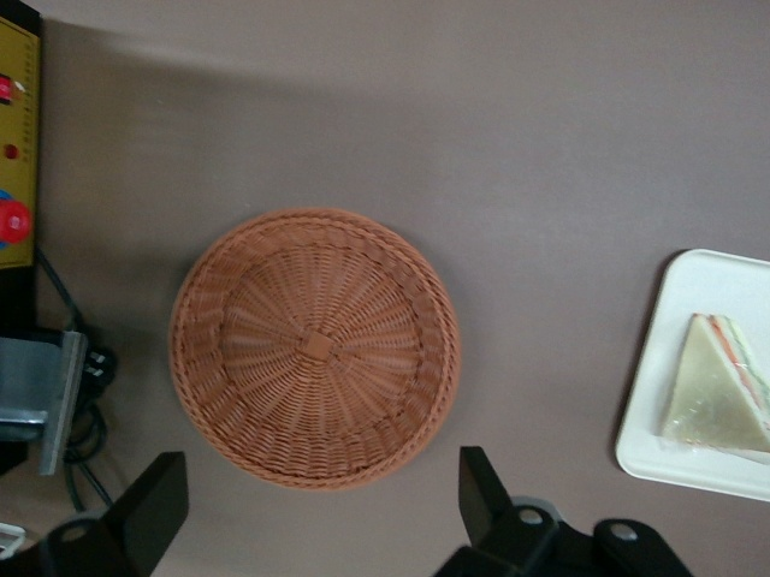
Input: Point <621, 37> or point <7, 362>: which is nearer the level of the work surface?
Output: Point <621, 37> is lower.
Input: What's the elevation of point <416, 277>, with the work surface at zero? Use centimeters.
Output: Its height is 5.2 cm.
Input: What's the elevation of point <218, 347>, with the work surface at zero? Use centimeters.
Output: Its height is 1.7 cm.
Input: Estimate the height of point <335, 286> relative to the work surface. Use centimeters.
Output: It's 1.7 cm up.
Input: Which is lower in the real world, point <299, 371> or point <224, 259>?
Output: It's point <299, 371>.
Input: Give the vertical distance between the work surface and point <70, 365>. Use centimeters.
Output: It's 7.7 cm up.
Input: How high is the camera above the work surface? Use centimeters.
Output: The camera is at 50.6 cm.
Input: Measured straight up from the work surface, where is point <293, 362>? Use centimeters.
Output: Its height is 1.7 cm.
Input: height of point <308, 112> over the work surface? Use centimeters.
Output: Its height is 0.0 cm.
